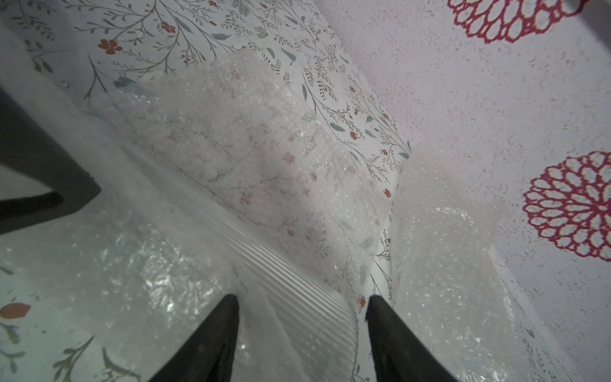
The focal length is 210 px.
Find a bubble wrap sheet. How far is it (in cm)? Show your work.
Location: (221, 121)
Edge pixels: (163, 75), (378, 234)
Apparent size = √((378 - 163)² + (234 - 75)²) = 267 px
Physical size ≈ 31.8 cm
Distance = focal length · physical size / apparent size = 210 · 31.8 / 267 = 25.0 cm
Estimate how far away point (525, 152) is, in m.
0.378
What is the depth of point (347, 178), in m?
0.316
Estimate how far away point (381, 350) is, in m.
0.082
